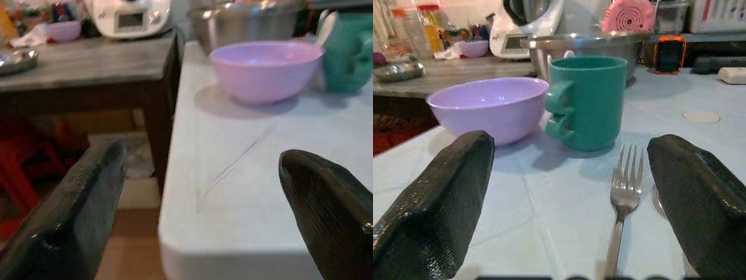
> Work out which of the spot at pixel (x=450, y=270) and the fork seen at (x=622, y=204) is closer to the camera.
spot at pixel (x=450, y=270)
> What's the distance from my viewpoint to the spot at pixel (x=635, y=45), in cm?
42.5
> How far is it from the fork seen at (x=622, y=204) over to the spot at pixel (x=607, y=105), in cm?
9.2
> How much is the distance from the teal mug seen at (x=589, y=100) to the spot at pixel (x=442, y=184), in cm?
17.3
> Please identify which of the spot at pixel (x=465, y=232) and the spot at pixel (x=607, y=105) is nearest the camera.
spot at pixel (x=465, y=232)
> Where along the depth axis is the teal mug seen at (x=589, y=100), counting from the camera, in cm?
21.8
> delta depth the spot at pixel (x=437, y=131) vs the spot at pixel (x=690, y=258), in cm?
27.0
